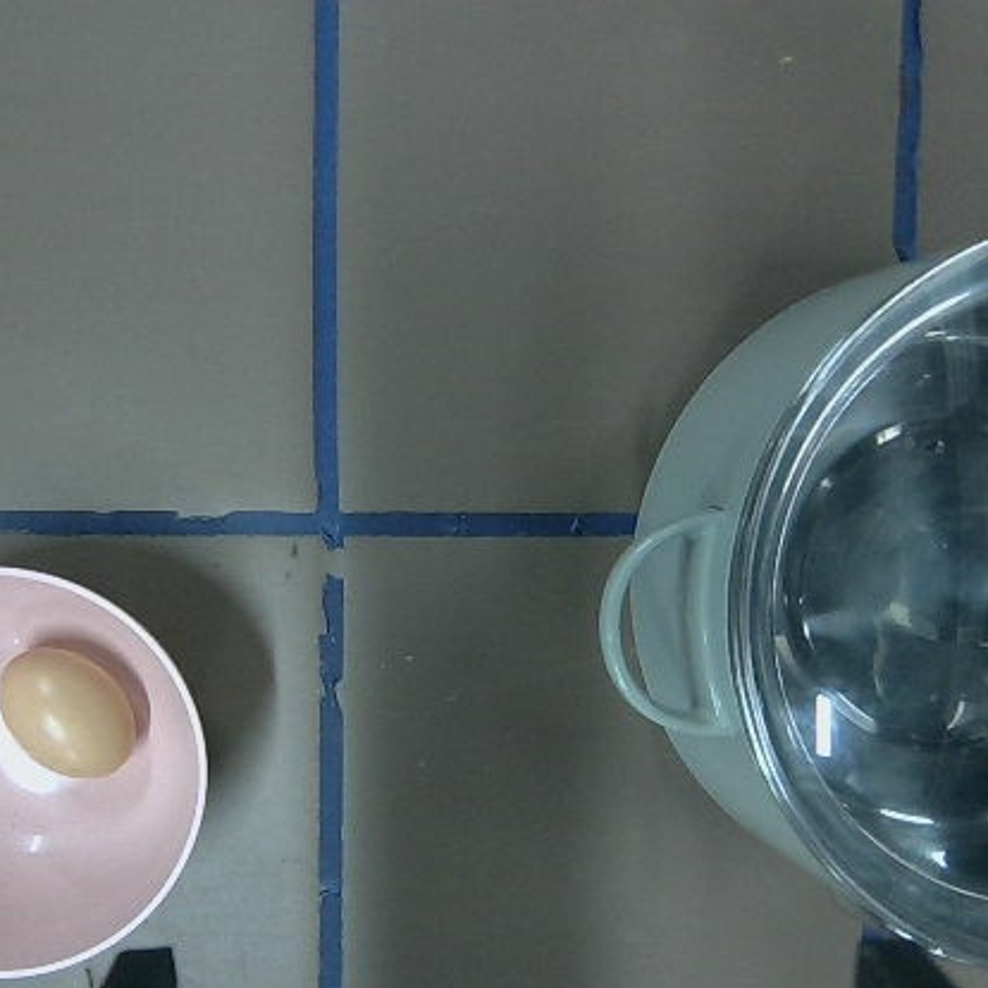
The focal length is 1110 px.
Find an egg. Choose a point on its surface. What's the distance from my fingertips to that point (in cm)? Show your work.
Where the fingertips would meet: pixel (507, 973), depth ~ 16.0 cm
Egg: pixel (68, 709), depth ~ 42.4 cm
Ahead = object depth - fingertip depth = 42.4 - 16.0 = 26.4 cm
Right of the fingertips ~ -14.8 cm
Down from the fingertips ~ -0.7 cm
Straight-line distance = sqrt(ahead**2 + right**2 + down**2) = sqrt(26.4**2 + (-14.8)**2 + (-0.7)**2) = 30.3 cm
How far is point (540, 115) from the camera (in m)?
0.455
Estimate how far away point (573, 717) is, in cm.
47.4
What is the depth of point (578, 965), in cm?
48.2
